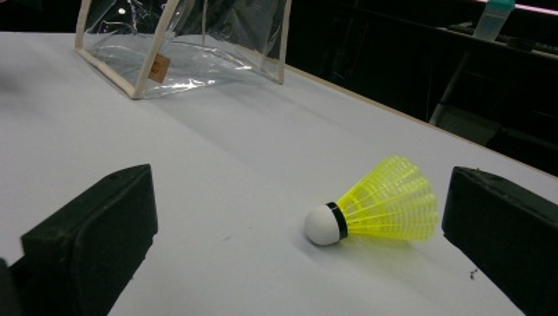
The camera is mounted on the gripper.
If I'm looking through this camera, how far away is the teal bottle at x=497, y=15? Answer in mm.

about 948 mm

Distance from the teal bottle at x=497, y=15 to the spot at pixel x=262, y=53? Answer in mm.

about 887 mm

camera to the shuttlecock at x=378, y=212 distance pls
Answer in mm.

about 199 mm

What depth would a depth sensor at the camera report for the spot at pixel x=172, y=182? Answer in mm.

about 238 mm

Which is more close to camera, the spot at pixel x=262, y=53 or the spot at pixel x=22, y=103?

the spot at pixel x=22, y=103

